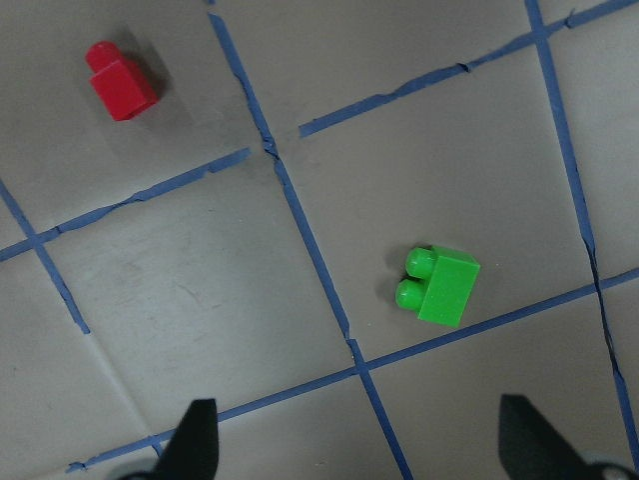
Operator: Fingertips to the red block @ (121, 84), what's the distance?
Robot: 31.5cm
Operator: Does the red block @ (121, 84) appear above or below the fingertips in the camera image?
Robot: Above
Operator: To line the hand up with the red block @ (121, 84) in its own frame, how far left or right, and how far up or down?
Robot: Left 16.8cm and up 15.5cm
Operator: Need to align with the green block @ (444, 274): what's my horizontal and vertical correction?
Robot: Right 9.4cm and up 0.1cm
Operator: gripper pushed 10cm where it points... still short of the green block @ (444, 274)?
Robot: Yes
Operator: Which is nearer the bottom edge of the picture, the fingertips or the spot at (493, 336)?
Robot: The fingertips
